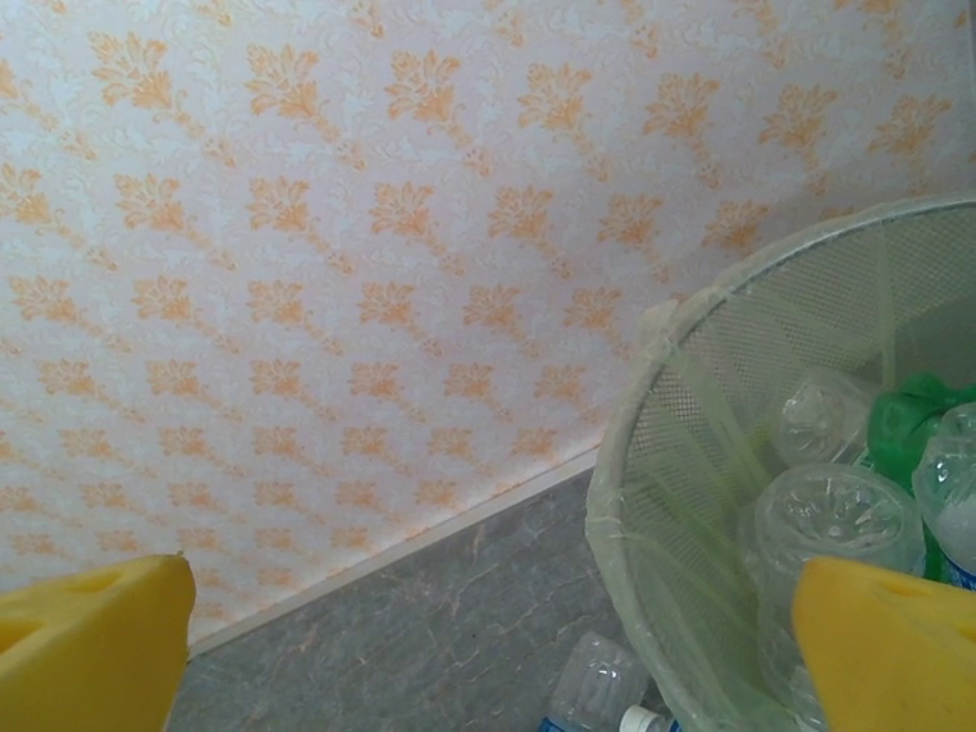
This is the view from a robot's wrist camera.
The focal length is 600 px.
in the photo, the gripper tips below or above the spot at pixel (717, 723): above
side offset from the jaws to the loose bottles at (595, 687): right: 0.078 metres
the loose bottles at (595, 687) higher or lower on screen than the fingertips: lower
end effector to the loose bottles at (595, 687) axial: 0.233 metres
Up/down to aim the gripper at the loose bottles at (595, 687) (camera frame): down
